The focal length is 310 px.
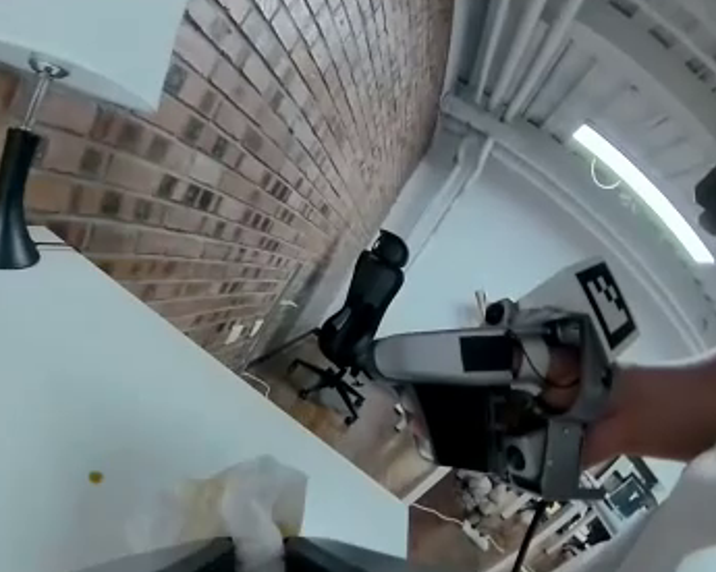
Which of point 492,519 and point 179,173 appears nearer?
point 179,173

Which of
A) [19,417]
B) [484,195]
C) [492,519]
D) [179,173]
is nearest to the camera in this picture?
[19,417]

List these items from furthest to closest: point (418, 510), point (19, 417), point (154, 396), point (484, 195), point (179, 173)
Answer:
1. point (484, 195)
2. point (418, 510)
3. point (179, 173)
4. point (154, 396)
5. point (19, 417)

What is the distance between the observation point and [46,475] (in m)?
0.079

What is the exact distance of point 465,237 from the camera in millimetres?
3131

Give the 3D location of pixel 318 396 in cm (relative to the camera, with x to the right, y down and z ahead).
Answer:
(-26.6, 81.8, 224.9)

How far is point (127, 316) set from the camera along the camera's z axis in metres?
0.253

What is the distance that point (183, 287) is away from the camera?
30.05 inches

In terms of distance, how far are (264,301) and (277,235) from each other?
0.378 meters

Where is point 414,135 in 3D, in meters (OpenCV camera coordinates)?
(0.430, -1.073, 2.370)

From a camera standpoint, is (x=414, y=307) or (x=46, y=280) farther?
(x=414, y=307)

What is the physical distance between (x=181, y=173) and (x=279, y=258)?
74.7 centimetres

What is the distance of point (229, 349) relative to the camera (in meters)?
1.318

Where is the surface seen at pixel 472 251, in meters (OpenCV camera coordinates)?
(1.059, -0.337, 3.129)

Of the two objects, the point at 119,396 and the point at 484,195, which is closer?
the point at 119,396

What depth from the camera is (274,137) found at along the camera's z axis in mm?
833

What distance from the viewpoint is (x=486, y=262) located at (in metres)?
3.115

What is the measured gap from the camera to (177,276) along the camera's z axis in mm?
716

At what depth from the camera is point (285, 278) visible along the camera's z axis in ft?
5.031

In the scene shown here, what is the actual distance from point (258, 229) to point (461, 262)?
2.477 m

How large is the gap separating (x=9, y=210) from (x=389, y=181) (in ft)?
7.953

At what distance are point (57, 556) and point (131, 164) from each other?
56.9 centimetres

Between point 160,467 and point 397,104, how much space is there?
72.49 inches
